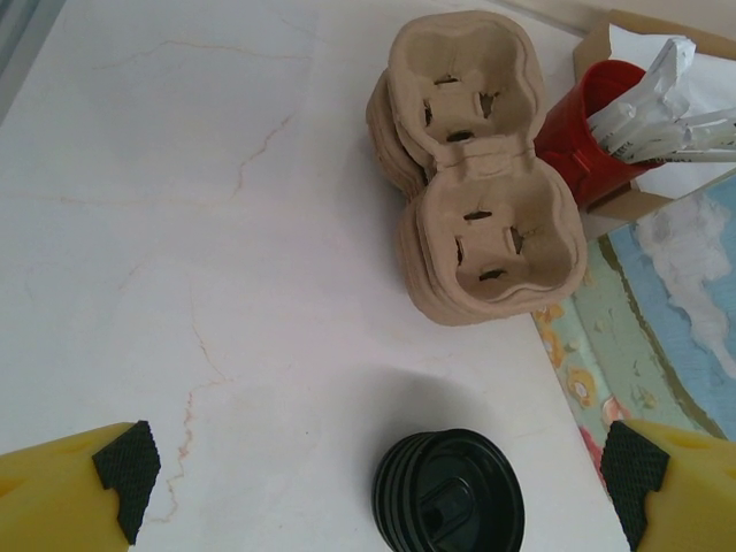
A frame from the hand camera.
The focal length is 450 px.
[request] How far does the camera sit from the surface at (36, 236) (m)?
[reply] 0.329
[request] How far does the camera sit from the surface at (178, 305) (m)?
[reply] 0.341
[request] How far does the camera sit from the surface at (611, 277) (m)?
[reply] 0.312
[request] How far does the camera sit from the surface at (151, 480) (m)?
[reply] 0.094
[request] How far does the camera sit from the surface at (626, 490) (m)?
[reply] 0.086
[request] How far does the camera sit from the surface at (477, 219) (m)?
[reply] 0.344
